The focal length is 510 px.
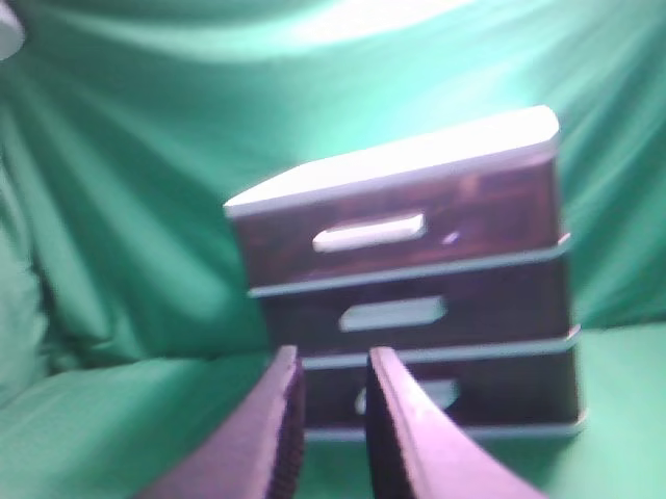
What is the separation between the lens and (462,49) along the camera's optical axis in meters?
0.634

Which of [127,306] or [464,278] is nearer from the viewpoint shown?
[464,278]

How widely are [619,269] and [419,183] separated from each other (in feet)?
1.093

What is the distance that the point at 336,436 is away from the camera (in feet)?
1.902

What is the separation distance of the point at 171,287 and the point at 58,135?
0.304 metres

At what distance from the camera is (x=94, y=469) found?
0.642 m

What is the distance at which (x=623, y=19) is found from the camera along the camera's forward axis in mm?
586

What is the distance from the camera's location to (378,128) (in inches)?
27.24

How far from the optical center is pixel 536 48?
0.616m

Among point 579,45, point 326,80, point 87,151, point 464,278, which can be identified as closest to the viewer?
point 464,278

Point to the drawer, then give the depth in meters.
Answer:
(395,222), 0.468 meters

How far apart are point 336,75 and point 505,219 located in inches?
13.30

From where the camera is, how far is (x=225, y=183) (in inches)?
29.95

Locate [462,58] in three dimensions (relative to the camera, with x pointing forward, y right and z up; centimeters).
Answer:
(63.8, 15.8, 21.4)

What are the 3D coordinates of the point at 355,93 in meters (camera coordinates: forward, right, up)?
(0.683, 0.027, 0.184)

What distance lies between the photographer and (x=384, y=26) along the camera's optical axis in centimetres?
64.8

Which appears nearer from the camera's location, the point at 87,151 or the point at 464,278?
the point at 464,278

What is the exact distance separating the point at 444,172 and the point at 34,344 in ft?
2.751
